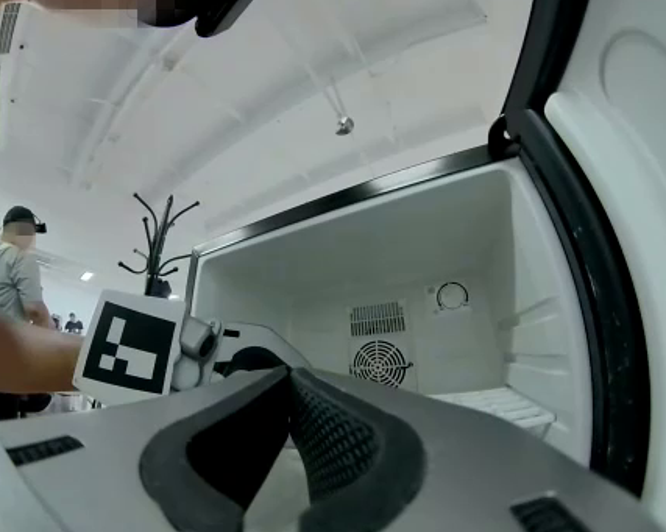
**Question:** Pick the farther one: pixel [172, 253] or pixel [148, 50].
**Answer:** Pixel [172, 253], it's more distant.

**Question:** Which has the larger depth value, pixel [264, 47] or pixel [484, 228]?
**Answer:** Pixel [264, 47] lies farther out.

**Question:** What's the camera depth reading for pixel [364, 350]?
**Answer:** 1.3 ft or so.

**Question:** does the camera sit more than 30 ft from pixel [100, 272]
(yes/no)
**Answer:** No

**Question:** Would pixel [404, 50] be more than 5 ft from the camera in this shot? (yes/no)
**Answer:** Yes

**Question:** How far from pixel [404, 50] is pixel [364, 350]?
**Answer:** I'd say 11.6 ft.

